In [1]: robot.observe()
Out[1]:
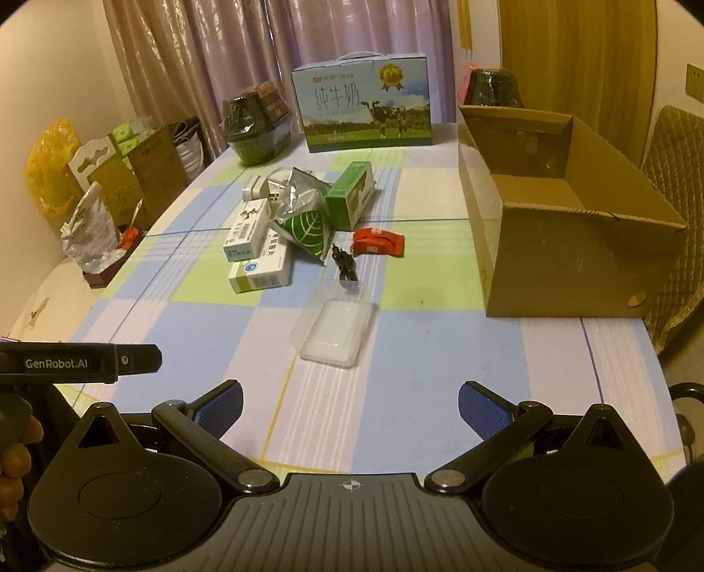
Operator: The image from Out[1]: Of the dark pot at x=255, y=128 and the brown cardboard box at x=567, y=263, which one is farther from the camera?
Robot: dark pot
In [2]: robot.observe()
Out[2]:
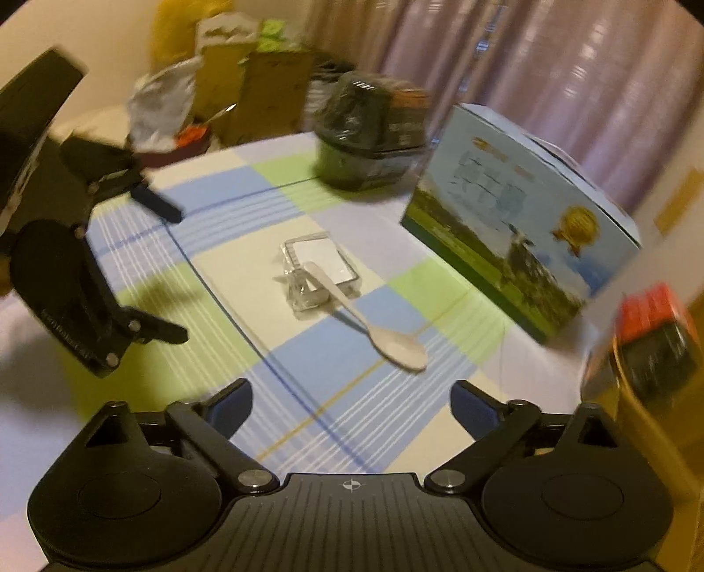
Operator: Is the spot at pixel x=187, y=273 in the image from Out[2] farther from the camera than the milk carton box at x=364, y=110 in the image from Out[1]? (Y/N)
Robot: N
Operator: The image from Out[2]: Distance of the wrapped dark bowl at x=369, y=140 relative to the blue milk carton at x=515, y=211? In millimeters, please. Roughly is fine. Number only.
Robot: 212
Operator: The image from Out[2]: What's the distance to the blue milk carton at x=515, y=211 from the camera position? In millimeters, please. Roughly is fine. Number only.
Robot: 346
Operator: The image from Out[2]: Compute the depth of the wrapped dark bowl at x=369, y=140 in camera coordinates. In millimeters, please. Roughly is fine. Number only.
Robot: 408
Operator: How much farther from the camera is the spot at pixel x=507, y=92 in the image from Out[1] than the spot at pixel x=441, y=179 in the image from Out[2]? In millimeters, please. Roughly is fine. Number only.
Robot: 79
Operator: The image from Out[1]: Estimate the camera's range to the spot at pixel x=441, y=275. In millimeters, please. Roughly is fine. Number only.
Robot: 370
